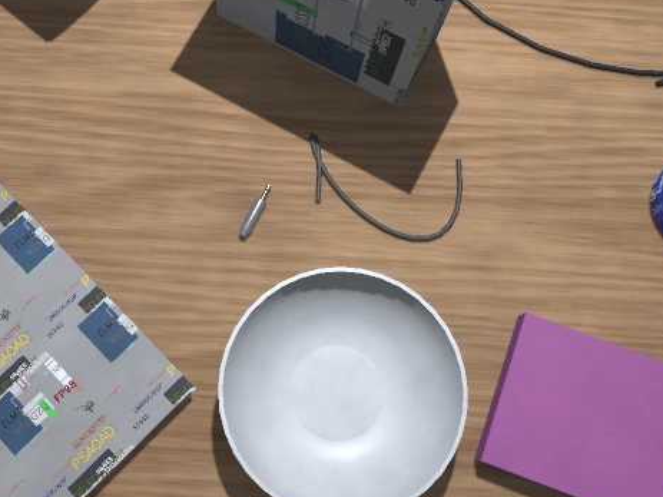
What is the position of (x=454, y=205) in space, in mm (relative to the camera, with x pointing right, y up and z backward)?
(94, 33, -652)

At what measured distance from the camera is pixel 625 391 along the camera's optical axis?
611 millimetres

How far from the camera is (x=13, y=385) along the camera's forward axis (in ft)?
1.90

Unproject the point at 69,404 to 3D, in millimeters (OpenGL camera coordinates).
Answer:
(-185, -111, -581)

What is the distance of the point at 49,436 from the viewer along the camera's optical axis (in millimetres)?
575

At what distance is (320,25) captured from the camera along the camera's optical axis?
0.60 m

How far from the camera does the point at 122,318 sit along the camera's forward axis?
59.7 cm

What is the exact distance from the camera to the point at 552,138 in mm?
670

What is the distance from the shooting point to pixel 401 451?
1.949 feet

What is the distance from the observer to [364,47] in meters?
0.60

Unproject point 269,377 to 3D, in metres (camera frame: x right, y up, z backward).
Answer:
(-0.045, -0.093, -0.604)

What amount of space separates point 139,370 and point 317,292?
0.14 meters

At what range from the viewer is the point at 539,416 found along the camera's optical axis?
603 millimetres
